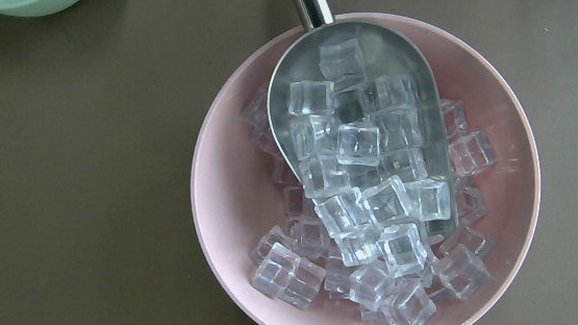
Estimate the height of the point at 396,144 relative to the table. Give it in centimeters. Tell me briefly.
Measured up from the table, the point at 396,144 is at 8.7 centimeters.

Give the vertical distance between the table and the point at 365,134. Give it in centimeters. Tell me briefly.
Relative to the table, the height of the point at 365,134 is 9.3 centimeters.

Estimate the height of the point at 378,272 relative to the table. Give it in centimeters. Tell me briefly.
Relative to the table, the height of the point at 378,272 is 8.3 centimeters.

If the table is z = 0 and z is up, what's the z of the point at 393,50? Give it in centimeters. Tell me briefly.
Relative to the table, the height of the point at 393,50 is 10.2 centimeters.

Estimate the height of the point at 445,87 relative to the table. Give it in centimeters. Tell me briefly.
Relative to the table, the height of the point at 445,87 is 5.5 centimeters.

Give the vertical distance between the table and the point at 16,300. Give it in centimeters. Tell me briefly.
Measured up from the table, the point at 16,300 is at 0.0 centimeters.

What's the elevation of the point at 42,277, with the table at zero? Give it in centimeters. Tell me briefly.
The point at 42,277 is 0.0 centimeters above the table.

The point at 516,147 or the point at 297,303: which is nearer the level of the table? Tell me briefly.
Of the point at 516,147 and the point at 297,303, the point at 297,303 is lower.

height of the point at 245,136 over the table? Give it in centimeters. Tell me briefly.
Relative to the table, the height of the point at 245,136 is 5.6 centimeters.

